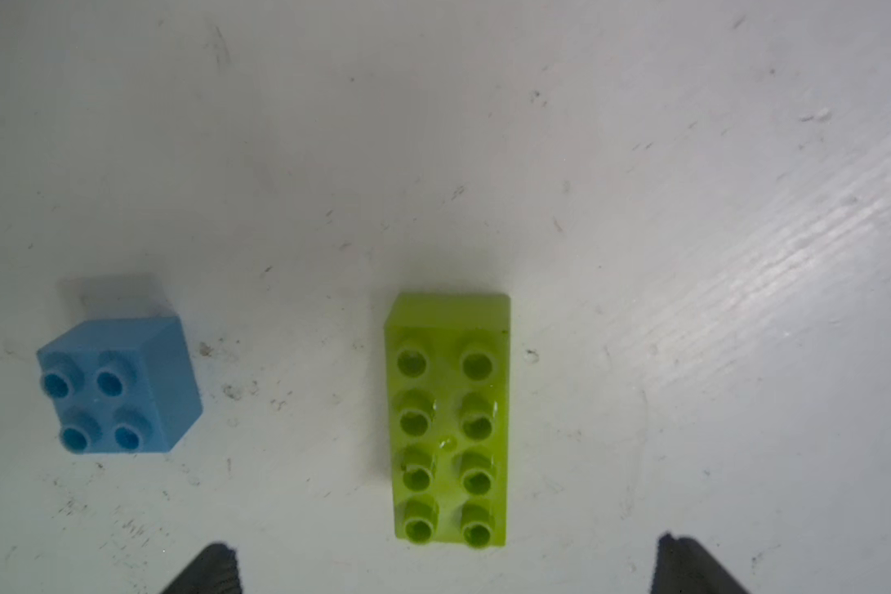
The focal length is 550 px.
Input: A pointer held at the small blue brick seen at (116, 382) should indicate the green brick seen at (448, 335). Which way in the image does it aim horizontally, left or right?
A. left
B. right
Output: B
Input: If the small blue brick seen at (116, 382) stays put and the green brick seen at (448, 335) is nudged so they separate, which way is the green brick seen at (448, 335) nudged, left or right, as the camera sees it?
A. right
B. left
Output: A
